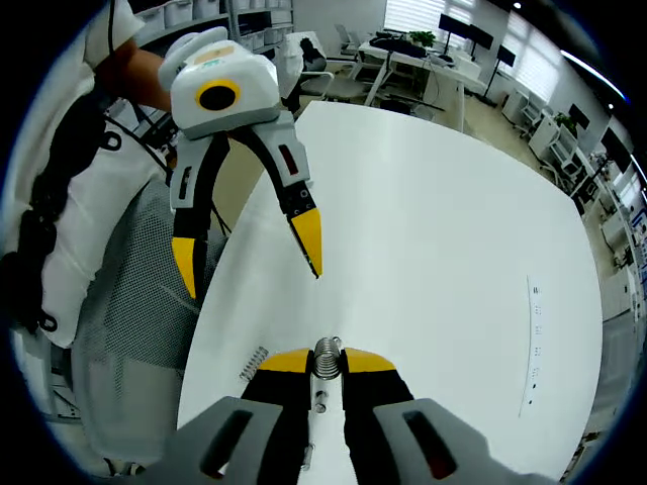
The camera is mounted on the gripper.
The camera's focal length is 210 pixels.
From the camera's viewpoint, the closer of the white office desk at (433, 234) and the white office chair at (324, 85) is the white office desk.
